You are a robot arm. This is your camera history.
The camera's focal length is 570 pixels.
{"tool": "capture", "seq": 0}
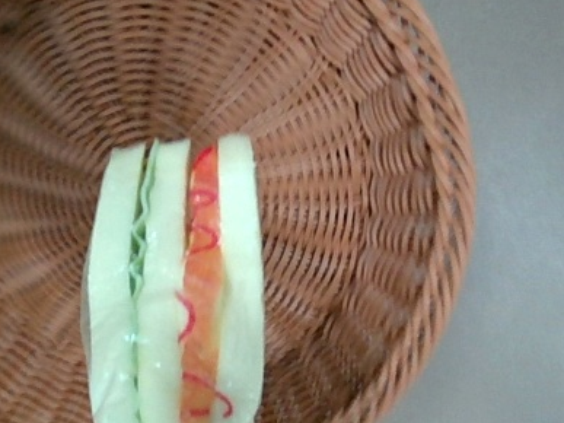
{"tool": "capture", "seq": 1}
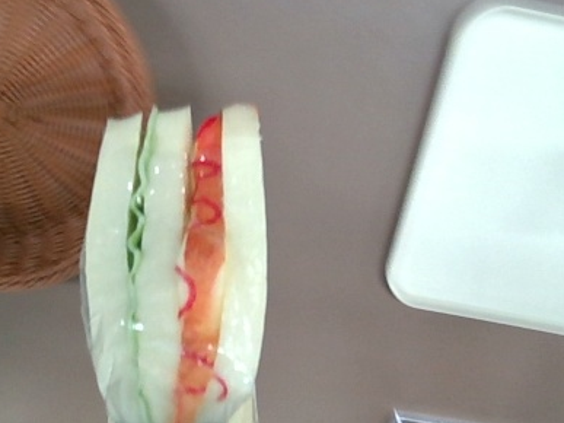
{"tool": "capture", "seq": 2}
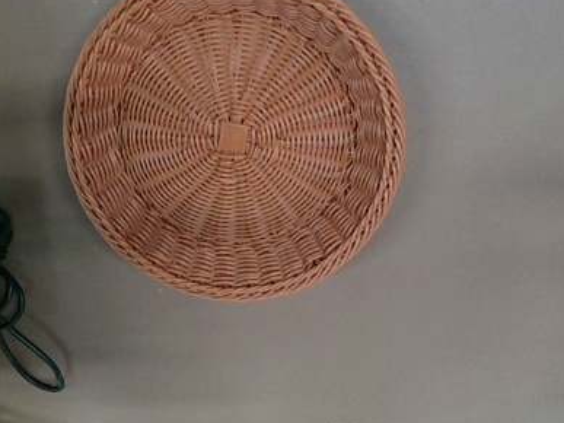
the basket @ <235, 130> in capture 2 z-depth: 0.513 m
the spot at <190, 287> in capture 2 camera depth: 0.529 m
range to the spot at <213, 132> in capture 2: 0.514 m
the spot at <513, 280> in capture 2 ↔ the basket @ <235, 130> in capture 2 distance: 0.321 m
